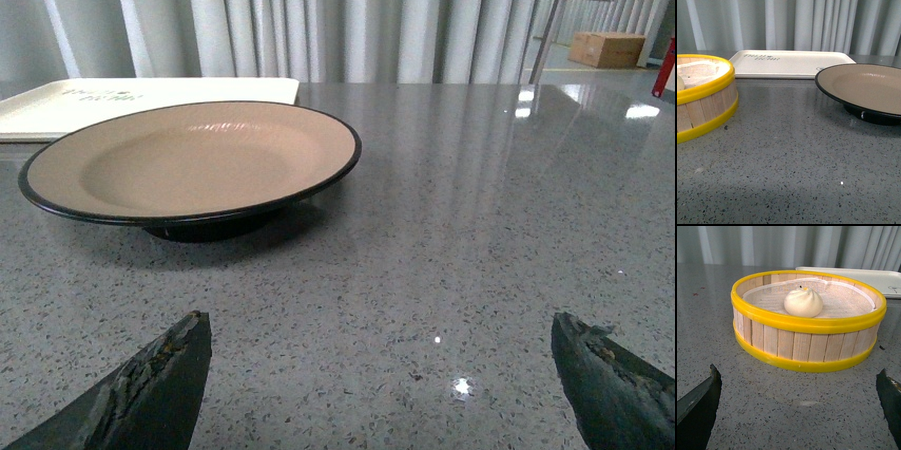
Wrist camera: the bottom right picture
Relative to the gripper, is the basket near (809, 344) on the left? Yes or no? no
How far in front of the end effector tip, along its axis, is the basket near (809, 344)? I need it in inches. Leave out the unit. 3.6
